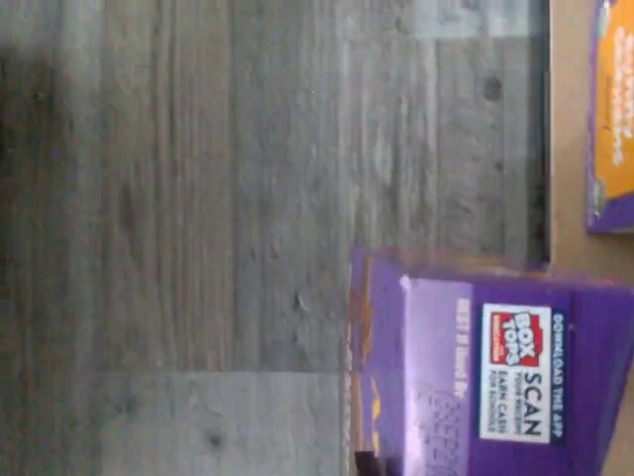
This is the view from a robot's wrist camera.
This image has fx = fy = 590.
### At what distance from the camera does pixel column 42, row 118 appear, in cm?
Roughly 47.2 centimeters.

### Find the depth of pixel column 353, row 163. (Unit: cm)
Roughly 45.1 centimeters.

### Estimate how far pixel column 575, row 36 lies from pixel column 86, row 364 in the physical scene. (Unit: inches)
Roughly 16.4 inches.

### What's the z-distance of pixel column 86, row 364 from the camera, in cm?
Roughly 46.6 centimeters.

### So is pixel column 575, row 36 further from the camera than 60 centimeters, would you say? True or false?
False.

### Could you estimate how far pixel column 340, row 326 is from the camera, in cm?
Roughly 45.0 centimeters.

